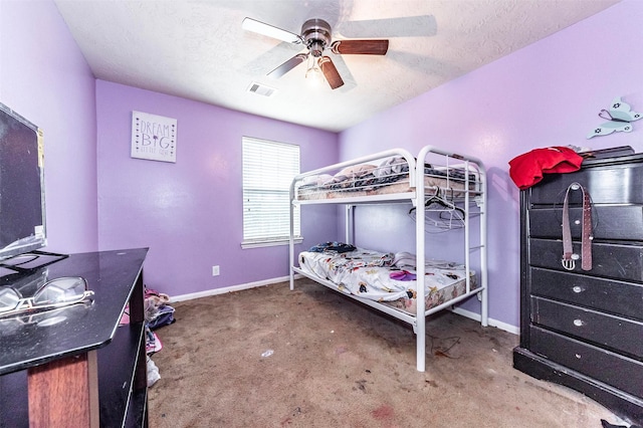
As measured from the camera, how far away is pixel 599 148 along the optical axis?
1648mm

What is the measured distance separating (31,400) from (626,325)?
215cm

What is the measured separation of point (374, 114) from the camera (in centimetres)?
325

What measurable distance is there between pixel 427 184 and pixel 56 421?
5.96 feet

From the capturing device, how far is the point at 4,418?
0.55 meters

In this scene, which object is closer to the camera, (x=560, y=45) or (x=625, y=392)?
(x=625, y=392)

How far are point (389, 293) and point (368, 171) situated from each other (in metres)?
0.98

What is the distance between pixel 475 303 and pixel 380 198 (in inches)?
56.7

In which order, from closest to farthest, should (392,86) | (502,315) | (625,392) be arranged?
(625,392)
(502,315)
(392,86)

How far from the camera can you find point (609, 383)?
1268mm

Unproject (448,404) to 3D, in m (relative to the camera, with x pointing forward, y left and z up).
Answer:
(1.32, -0.68, -1.02)

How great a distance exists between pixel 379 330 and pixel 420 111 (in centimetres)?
230

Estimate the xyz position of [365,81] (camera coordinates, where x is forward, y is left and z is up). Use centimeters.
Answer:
(241, -43, 129)

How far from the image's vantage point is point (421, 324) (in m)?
1.61

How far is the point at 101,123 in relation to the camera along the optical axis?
239 centimetres

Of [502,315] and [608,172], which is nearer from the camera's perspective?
[608,172]

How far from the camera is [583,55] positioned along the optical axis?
168 cm

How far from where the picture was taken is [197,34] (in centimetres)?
177

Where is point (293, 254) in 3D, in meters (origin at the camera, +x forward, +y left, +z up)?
(3.37, 0.38, -0.55)

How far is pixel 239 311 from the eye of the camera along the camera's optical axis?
2502mm

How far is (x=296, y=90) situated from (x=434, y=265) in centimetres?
223

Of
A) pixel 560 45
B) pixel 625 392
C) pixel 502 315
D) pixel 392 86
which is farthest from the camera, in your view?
pixel 392 86

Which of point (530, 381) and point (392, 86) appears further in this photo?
point (392, 86)
